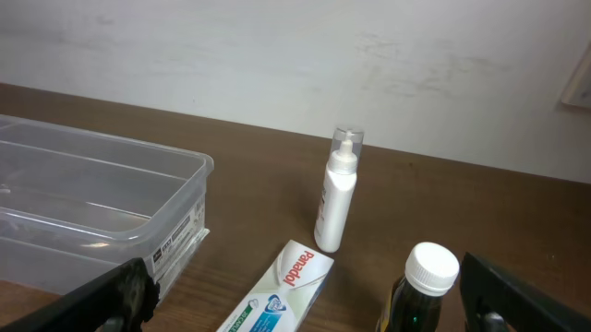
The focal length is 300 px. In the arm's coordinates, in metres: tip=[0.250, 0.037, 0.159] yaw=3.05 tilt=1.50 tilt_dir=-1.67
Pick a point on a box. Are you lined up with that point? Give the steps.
Box: at (271, 310)
Spot straight below the gripper: below the picture
Gap right in the picture ≈ -0.003 m
Gap up in the picture ≈ 0.090 m
Picture right, in the arm's axes = (cos(yaw), sin(yaw)) = (cos(3.05), sin(3.05)) = (-0.996, 0.091)
Picture up, in the arm's axes = (-sin(yaw), cos(yaw)) = (-0.091, -0.996)
Move = gap right * picture right + gap up * picture up = -0.003 * (-0.996, 0.091) + 0.090 * (-0.091, -0.996) = (-0.005, -0.090) m
Target = tip + move = (0.250, 0.037) + (-0.005, -0.090) = (0.245, -0.053) m
Length of the move = sqrt((-0.005)^2 + (-0.090)^2) = 0.090 m
Lined up (within 0.02 m)? 0.090 >= 0.02, so no
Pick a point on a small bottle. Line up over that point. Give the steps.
Small bottle: at (339, 175)
Spot straight below the gripper: below the picture
Gap right in the picture ≈ 0.052 m
Gap up in the picture ≈ 0.193 m
Picture right, in the arm's axes = (cos(yaw), sin(yaw)) = (cos(3.05), sin(3.05)) = (-0.996, 0.091)
Picture up, in the arm's axes = (-sin(yaw), cos(yaw)) = (-0.091, -0.996)
Move = gap right * picture right + gap up * picture up = 0.052 * (-0.996, 0.091) + 0.193 * (-0.091, -0.996) = (-0.069, -0.187) m
Target = tip + move = (0.250, 0.037) + (-0.069, -0.187) = (0.181, -0.150) m
Length of the move = sqrt((-0.069)^2 + (-0.187)^2) = 0.199 m
Lined up before moving (within 0.02 m)? 0.199 >= 0.02, so no
